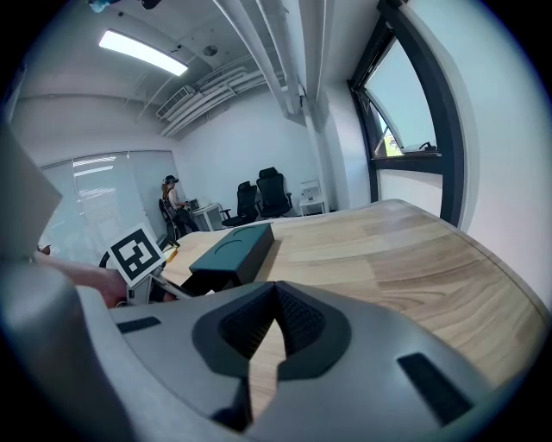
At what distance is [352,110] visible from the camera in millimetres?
990

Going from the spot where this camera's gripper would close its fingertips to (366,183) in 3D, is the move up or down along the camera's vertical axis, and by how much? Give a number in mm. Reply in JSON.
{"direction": "up", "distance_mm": 438}

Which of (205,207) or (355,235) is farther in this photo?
(205,207)

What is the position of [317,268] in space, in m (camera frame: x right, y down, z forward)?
(0.095, 0.112, 0.278)

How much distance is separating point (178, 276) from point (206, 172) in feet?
9.807

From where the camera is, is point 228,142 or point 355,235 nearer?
point 355,235

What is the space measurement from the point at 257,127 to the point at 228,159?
2.955 ft

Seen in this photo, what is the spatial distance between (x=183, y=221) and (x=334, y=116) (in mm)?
2854

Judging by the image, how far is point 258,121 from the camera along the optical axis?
7.222 ft

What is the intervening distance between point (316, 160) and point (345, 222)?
1666 mm

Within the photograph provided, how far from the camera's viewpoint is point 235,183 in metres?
2.713

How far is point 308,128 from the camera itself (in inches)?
68.50

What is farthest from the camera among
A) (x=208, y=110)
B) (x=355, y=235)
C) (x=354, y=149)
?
(x=208, y=110)

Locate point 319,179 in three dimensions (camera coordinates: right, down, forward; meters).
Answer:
(0.688, -0.629, 1.964)

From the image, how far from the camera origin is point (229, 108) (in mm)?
2175

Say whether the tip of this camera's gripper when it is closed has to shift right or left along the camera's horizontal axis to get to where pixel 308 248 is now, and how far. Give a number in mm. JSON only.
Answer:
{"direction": "right", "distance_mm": 100}

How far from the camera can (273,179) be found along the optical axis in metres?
2.405

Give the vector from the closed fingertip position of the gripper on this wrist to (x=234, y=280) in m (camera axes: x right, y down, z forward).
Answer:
(-0.078, 0.071, 0.136)

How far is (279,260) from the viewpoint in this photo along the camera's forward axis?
13.62 inches

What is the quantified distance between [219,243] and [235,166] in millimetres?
2607

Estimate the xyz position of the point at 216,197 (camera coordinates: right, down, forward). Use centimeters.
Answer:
(-143.0, -51.1, 291.3)

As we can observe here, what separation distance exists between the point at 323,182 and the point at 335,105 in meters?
1.101

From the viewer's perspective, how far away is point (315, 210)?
8.606ft

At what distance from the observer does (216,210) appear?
119.85 inches

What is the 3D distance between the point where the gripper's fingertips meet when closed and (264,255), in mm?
269

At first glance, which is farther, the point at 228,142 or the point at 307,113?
the point at 228,142

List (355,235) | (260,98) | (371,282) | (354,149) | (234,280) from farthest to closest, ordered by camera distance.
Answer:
(260,98) → (354,149) → (355,235) → (234,280) → (371,282)
